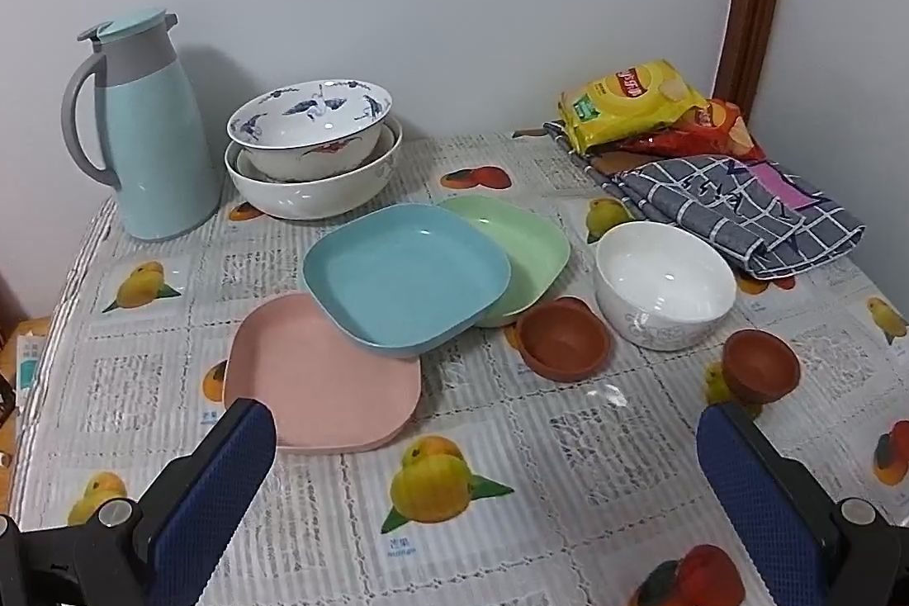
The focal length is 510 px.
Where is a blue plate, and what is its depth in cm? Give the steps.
Position in the image: (405, 276)
Edge pixels: (334, 322), (475, 229)
Size in pixels = sqrt((475 - 334)**2 + (322 - 229)**2) = 169 px
Real size ~ 13.3 cm
Depth = focal length * real size / size in pixels = 510 * 13.3 / 169 = 40.1 cm
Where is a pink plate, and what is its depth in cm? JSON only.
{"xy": [332, 395], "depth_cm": 34.4}
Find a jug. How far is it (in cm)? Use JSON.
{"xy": [163, 175], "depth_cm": 44.0}
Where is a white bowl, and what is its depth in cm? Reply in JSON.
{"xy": [667, 286], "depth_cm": 42.8}
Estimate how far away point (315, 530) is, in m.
0.268
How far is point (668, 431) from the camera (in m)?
0.339
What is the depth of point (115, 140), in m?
0.394
